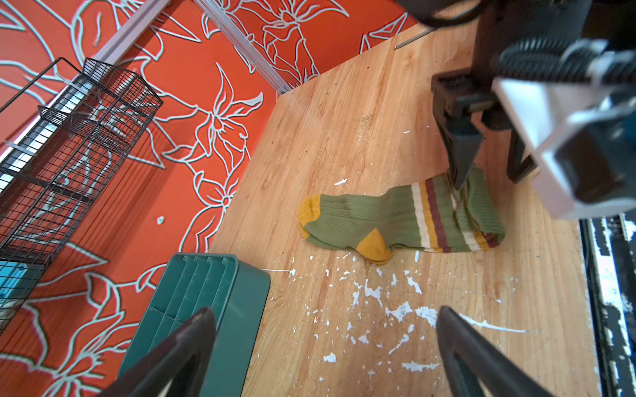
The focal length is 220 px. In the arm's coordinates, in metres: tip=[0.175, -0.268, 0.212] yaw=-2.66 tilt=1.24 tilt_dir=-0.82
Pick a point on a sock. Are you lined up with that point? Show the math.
Sock: at (429, 217)
Where the gripper would land, going straight down: (445, 354)
Error right in the image ≈ 0.030 m (measured parallel to the ground, though from here the point appears left of the landing spot)
Error up in the image ≈ 0.130 m
Image right, in the arm's axes = (cos(yaw), sin(yaw)) = (cos(-2.66), sin(-2.66)) = (-0.886, -0.463)
Image up, in the arm's axes = (-sin(yaw), cos(yaw)) = (0.463, -0.886)
Move = error right × image right + error up × image up = 0.030 × (-0.886, -0.463) + 0.130 × (0.463, -0.886) = (0.034, -0.129) m
Goal = tip + move = (0.175, -0.268) + (0.034, -0.129) = (0.209, -0.397) m
Distance to move = √(0.034² + (-0.129)²) = 0.133 m
Lined up (within 0.02 m)? 0.133 ≥ 0.02, so no
